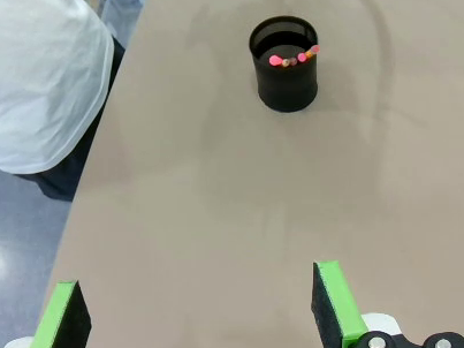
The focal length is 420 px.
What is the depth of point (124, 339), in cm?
47.7
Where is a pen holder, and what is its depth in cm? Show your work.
Position in the image: (287, 89)
Edge pixels: (283, 16), (283, 111)
Apparent size = 111 − 16 = 95 px
Actual size ≈ 12.4 cm
Distance from the camera = focal length × actual size ÷ apparent size = 420 × 12.4 ÷ 95 = 54.8 cm
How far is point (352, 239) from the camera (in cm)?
46.2
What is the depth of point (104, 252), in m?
0.530
